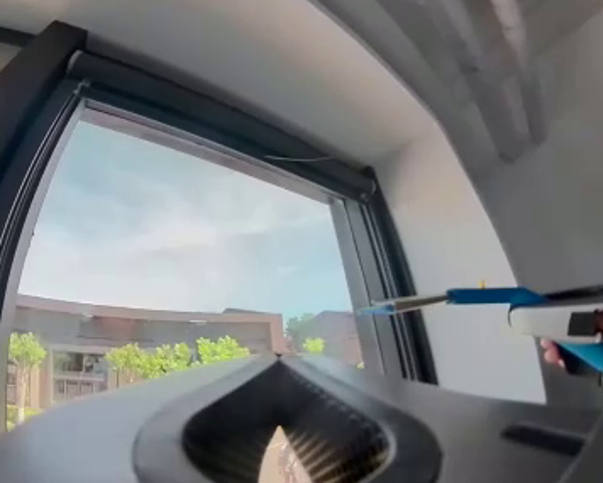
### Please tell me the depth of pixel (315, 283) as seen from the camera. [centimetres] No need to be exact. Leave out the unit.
77

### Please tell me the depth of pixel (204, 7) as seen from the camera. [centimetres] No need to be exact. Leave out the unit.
34

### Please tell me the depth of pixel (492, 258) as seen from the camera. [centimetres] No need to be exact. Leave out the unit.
56

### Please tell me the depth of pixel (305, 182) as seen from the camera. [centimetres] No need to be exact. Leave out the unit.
76

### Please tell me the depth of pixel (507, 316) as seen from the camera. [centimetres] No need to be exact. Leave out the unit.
52

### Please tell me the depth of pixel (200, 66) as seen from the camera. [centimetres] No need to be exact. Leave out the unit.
45

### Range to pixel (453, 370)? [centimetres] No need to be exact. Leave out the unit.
58

